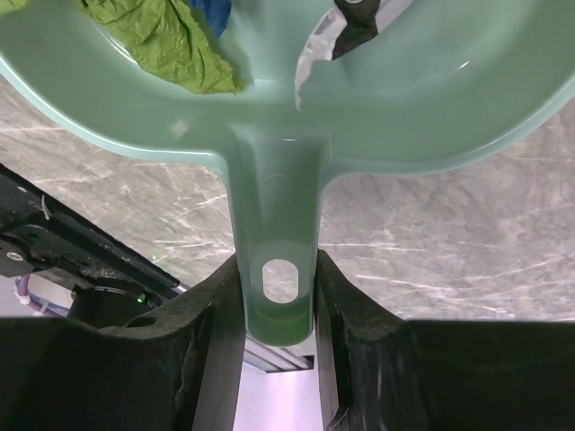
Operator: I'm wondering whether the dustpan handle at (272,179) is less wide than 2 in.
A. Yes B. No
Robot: A
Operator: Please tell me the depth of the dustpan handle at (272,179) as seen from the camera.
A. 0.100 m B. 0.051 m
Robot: A
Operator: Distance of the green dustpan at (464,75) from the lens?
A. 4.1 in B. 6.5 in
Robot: A
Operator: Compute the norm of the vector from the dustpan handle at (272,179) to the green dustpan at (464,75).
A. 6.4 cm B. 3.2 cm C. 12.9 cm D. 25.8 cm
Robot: A
